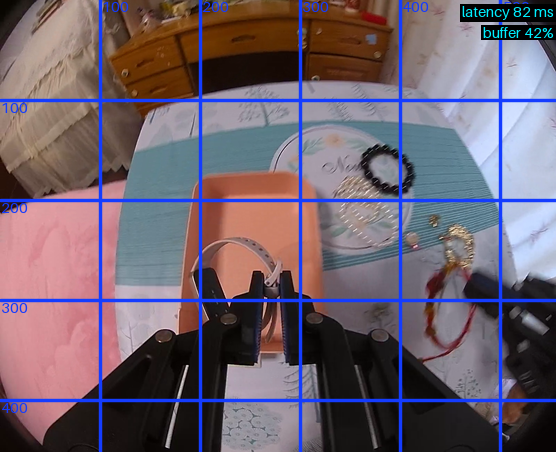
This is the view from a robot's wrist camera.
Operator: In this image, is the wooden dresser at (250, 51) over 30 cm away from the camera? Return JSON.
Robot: {"value": true}
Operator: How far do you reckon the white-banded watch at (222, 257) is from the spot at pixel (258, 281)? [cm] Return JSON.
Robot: {"value_cm": 13.6}
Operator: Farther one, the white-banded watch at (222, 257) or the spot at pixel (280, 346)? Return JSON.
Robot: {"value": "white-banded watch at (222, 257)"}
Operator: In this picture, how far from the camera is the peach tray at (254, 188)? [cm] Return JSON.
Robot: {"value_cm": 25.1}
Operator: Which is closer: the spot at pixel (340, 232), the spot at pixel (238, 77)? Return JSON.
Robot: {"value": "spot at pixel (340, 232)"}
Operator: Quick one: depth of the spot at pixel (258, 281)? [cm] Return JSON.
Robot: {"value_cm": 11.0}
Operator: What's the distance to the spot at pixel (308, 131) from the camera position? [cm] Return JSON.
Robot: {"value_cm": 31.0}
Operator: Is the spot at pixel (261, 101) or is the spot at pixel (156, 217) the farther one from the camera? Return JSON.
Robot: {"value": "spot at pixel (261, 101)"}
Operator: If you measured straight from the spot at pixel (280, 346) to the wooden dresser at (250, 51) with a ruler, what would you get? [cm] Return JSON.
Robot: {"value_cm": 91.0}
